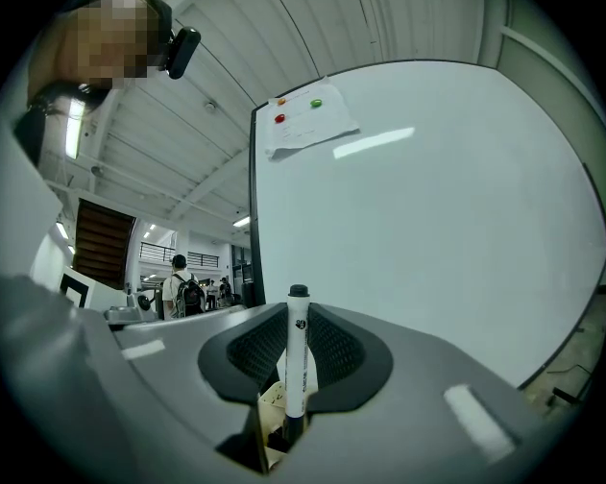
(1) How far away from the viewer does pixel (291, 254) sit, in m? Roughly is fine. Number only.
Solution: 0.22
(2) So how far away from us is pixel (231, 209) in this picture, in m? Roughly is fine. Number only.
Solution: 2.77
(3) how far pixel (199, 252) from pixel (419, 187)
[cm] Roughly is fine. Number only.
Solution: 444
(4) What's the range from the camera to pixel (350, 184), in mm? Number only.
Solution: 206
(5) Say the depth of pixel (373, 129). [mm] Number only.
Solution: 208
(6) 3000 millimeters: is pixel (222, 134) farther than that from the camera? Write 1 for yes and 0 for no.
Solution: 0
